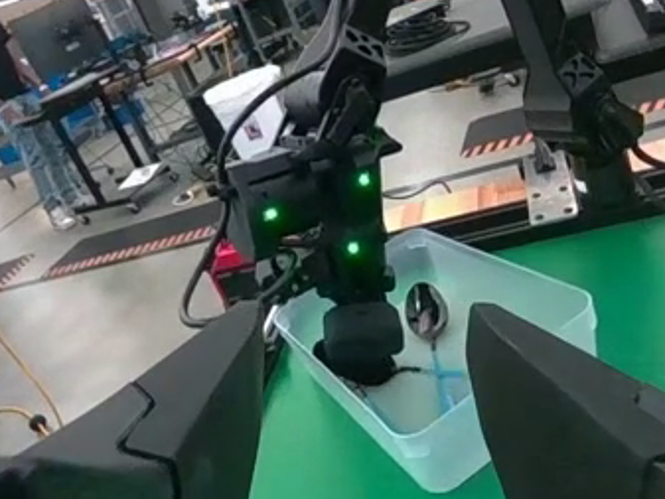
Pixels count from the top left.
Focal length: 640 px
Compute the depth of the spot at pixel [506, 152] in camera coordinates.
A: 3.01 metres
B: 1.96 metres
A
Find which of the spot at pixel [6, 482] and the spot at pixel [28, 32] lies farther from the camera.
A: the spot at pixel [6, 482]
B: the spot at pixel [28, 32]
B
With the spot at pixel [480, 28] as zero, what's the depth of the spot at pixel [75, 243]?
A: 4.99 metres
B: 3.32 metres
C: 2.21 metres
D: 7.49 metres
B
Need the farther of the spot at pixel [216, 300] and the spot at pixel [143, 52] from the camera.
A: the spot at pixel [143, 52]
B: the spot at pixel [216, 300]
A
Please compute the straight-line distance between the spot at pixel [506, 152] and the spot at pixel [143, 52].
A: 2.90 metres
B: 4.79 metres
A
